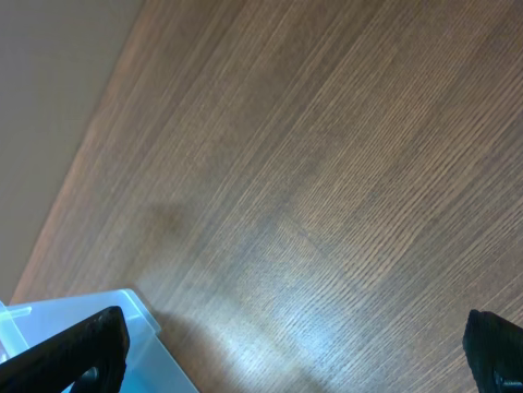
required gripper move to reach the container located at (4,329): left by 24.5 cm / down by 14.6 cm / forward by 14.0 cm
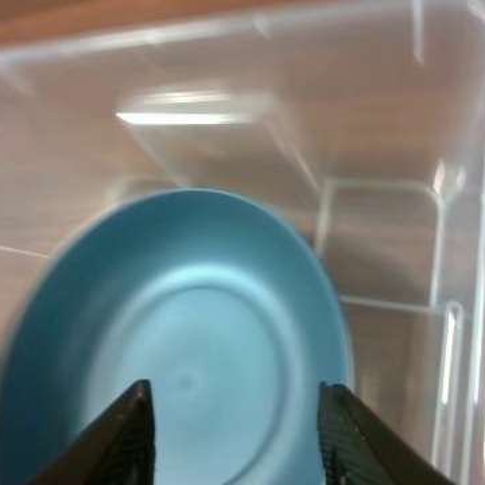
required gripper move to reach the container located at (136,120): left by 6.2 cm / up by 3.2 cm / forward by 17.1 cm
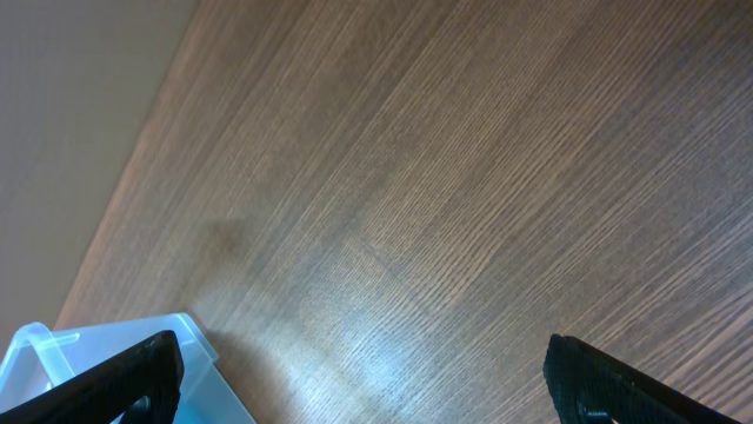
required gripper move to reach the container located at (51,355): left by 24.3 cm / down by 14.6 cm / forward by 14.0 cm
